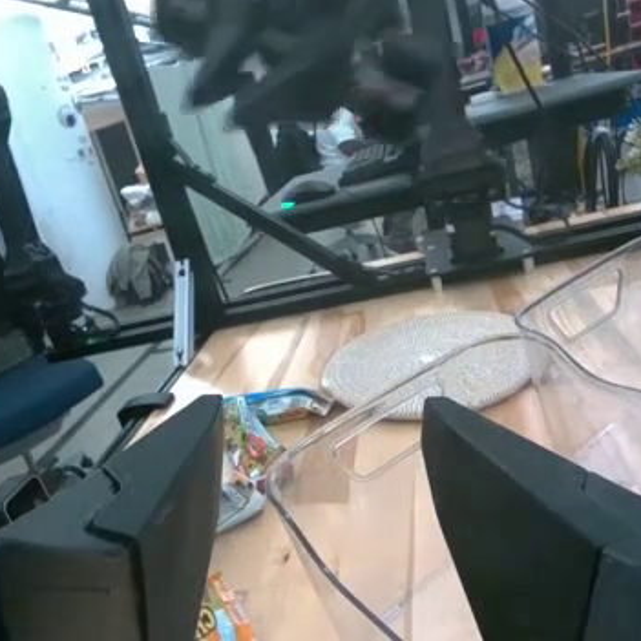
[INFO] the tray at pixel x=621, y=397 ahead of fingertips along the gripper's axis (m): 0.154
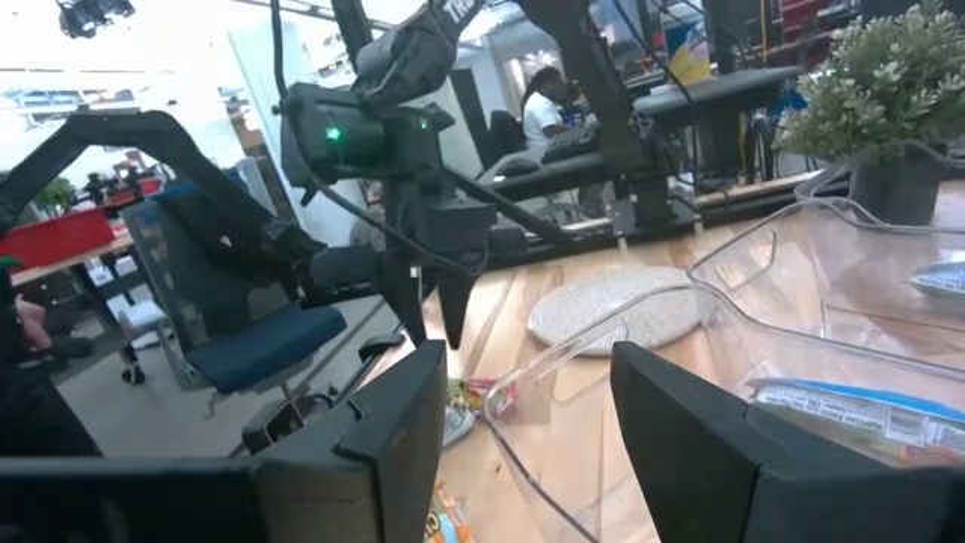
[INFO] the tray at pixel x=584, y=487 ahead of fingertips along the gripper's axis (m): 0.161
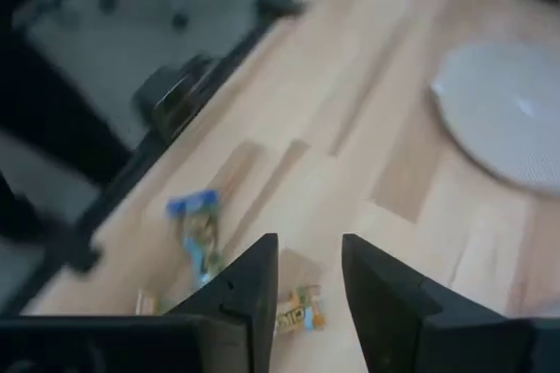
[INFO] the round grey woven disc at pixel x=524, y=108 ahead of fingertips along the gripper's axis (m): 0.266
